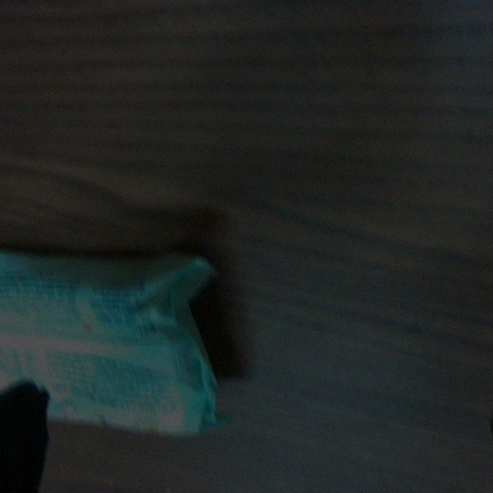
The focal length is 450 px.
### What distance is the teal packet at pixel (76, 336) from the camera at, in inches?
6.5

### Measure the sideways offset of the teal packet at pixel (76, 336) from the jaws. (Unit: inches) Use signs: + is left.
+3.1

